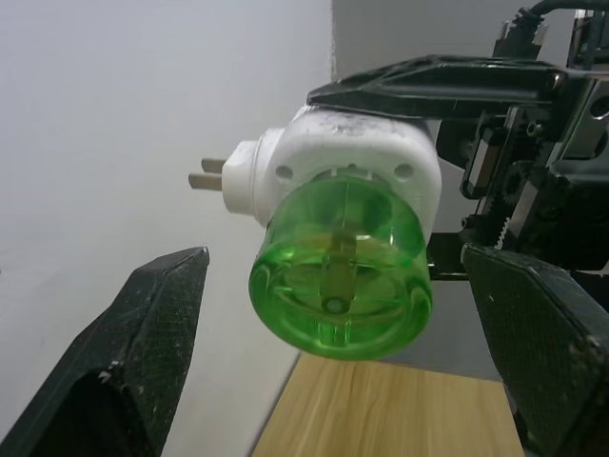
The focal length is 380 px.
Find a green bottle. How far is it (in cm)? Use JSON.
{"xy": [339, 278], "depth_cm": 8.9}
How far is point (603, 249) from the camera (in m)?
0.11
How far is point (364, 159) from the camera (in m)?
0.10
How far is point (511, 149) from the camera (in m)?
0.12
